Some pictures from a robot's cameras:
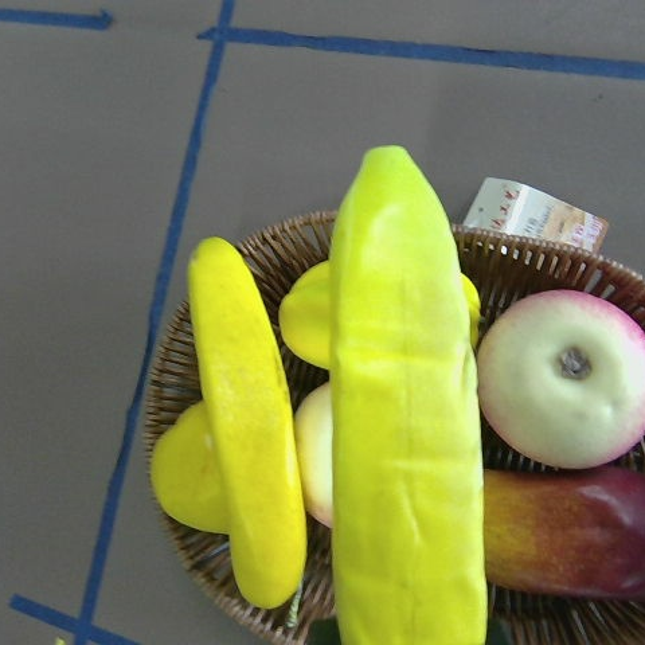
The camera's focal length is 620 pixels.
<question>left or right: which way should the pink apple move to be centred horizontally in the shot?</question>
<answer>left</answer>
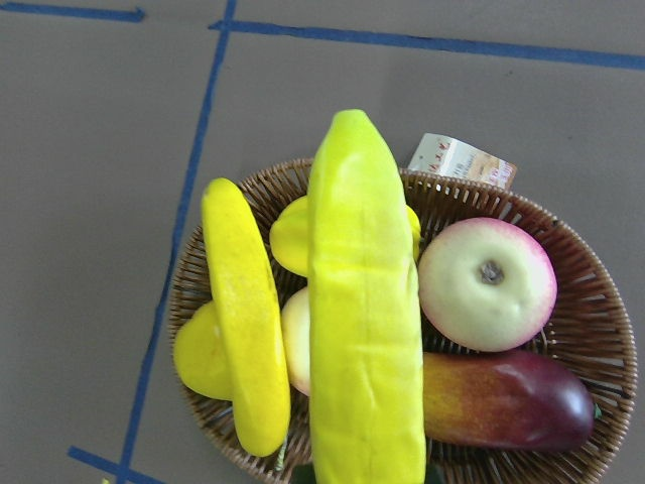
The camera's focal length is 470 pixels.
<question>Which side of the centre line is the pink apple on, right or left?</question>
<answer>right</answer>
